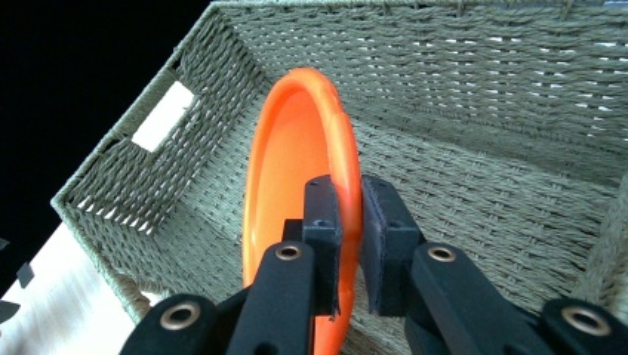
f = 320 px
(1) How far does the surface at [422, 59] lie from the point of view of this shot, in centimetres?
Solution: 24.5
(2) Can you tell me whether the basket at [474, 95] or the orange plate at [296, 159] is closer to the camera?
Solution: orange plate
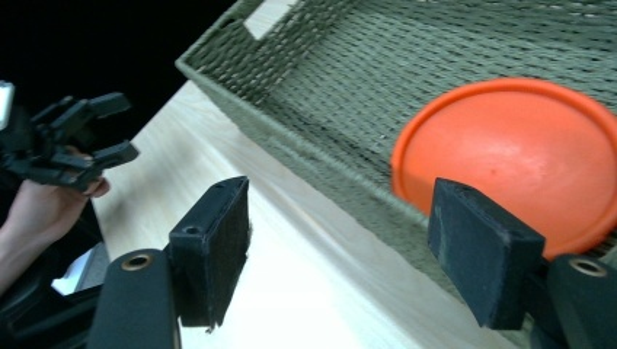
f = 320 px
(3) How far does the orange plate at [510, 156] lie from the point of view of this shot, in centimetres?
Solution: 22.5
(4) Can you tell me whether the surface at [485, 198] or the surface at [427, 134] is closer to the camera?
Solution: surface at [485, 198]
